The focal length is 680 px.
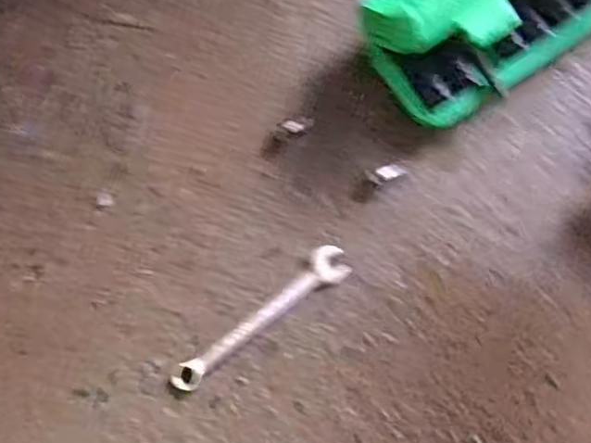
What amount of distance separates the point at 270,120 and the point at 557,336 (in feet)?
0.898

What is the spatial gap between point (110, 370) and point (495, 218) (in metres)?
0.307

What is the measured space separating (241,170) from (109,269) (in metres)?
0.123

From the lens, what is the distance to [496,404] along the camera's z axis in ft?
1.598

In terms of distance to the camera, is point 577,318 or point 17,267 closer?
point 577,318

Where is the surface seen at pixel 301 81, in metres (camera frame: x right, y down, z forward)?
(0.005, -0.112, 0.539)

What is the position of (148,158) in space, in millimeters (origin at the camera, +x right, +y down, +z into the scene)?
(-114, -51, 547)

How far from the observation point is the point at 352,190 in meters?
0.521

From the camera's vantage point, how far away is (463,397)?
0.490 meters

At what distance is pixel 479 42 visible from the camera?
42.5 cm

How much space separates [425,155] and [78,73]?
288mm

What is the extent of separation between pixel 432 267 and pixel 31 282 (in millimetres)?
304

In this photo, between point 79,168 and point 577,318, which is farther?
point 79,168

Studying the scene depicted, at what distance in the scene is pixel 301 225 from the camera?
52.2cm

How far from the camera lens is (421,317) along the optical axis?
502 mm

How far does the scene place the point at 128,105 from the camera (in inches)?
21.92

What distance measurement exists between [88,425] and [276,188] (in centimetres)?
21.7

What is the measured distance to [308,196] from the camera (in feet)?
1.722

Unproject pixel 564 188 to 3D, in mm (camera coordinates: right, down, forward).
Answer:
(208, -25, 505)

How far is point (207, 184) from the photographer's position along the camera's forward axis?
1.760 feet
